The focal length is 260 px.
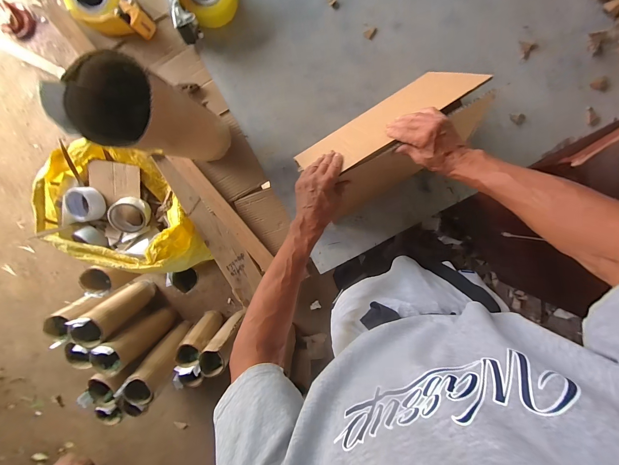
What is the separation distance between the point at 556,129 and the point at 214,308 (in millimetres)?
1680

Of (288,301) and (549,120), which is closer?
(288,301)

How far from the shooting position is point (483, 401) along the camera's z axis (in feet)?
0.679

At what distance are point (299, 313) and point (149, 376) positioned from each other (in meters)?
0.753

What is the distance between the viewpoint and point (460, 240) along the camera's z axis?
1407mm

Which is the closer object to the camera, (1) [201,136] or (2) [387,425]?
(2) [387,425]

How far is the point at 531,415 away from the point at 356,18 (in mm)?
774

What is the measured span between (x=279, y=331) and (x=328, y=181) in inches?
10.62

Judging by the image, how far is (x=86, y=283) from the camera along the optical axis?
109.1cm

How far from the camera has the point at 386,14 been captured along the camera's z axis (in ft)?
2.052

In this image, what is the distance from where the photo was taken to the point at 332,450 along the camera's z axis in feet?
0.803

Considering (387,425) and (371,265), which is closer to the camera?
(387,425)

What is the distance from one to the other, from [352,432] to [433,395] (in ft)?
0.269

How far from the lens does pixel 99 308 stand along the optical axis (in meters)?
1.155

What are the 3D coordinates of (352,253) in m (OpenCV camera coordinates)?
(0.115, 0.055, 0.706)

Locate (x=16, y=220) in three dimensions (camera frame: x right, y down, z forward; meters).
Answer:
(-1.599, -0.065, 1.442)

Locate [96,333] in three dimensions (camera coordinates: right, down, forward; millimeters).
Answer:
(-902, 429, 1116)

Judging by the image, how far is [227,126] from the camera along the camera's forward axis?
631mm

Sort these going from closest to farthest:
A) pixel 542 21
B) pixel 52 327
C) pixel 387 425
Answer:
pixel 387 425, pixel 542 21, pixel 52 327

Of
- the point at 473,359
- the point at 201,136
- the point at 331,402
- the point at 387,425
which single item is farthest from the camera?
the point at 201,136

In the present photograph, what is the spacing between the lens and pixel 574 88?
2.165 ft

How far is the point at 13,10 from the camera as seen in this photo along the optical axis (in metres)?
1.152

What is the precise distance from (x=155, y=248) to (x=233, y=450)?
1.874 feet
